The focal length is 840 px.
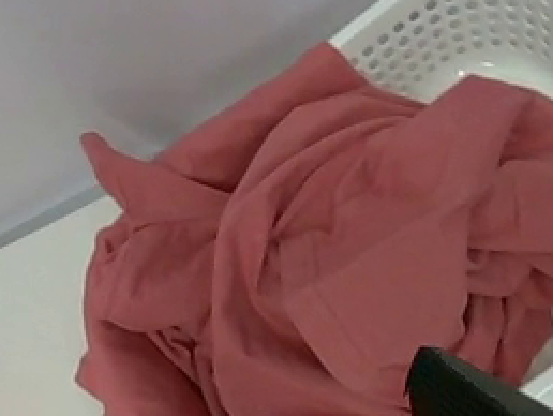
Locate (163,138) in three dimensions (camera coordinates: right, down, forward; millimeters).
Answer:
(-89, -54, 657)

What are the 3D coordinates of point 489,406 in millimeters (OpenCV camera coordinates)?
(29, 27, 117)

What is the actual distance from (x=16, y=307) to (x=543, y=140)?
1.354 ft

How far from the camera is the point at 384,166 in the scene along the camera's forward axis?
0.470 meters

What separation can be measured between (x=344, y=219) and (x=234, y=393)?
0.377ft

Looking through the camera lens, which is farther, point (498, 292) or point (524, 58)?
point (524, 58)

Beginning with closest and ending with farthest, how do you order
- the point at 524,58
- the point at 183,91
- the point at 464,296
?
1. the point at 464,296
2. the point at 524,58
3. the point at 183,91

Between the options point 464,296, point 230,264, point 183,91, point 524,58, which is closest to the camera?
point 464,296

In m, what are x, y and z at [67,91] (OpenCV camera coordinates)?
(-0.146, -0.082, 0.579)

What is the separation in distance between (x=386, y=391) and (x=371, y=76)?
0.208m

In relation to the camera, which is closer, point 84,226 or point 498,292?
point 498,292

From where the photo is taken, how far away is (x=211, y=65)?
1.990ft

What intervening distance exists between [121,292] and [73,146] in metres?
0.178

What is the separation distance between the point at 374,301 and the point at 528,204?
0.301 ft

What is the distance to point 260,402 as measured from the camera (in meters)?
0.465

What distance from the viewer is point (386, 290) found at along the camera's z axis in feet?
1.421

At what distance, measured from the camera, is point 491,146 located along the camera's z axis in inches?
17.30

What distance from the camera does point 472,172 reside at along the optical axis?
43.5 cm

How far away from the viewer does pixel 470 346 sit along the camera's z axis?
45.5cm

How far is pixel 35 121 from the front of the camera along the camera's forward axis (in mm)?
593

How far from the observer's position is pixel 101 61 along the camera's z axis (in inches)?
22.29
